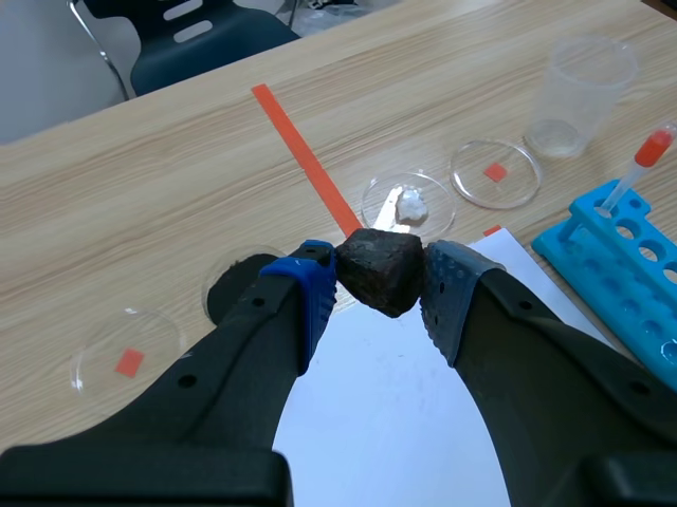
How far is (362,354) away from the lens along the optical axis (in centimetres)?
34.4

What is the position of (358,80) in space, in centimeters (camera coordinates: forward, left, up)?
(51.8, -2.0, 22.6)

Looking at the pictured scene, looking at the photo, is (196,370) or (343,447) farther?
(343,447)

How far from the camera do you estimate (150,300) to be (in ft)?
1.241

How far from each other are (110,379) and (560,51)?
0.503m

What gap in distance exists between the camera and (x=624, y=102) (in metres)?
0.477

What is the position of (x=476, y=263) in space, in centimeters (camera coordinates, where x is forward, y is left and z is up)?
(11.8, -3.8, -0.1)

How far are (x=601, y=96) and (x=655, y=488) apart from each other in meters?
0.409

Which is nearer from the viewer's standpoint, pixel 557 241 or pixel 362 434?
pixel 362 434

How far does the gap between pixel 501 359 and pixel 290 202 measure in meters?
0.349

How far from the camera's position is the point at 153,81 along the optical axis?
39.62 inches

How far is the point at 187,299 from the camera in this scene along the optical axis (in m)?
0.377

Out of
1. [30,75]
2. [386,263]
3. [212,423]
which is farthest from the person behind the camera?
[30,75]

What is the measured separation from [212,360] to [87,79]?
3.966 ft

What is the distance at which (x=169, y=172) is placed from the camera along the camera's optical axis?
0.456m

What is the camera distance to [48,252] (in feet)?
1.345

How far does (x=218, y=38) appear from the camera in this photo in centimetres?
107.3

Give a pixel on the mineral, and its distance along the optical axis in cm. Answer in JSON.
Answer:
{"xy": [378, 268], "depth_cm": 12.9}
